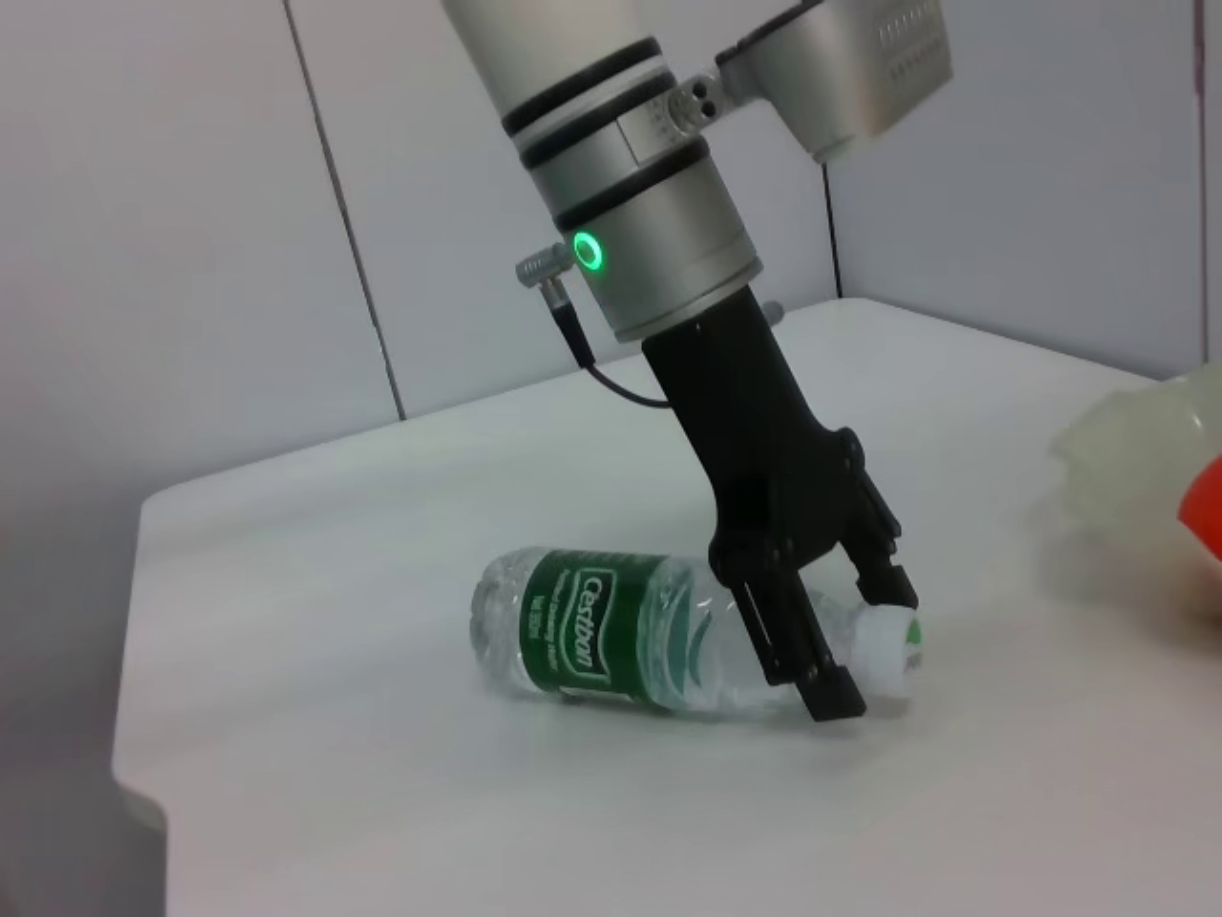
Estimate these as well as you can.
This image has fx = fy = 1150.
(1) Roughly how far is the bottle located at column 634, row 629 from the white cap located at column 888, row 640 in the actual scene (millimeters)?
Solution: roughly 91 millimeters
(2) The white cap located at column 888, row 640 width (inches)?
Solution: About 0.9 inches.
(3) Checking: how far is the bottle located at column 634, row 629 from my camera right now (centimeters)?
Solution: Maybe 42.6 centimeters.
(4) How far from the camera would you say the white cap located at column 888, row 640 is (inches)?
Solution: The depth is 15.9 inches.
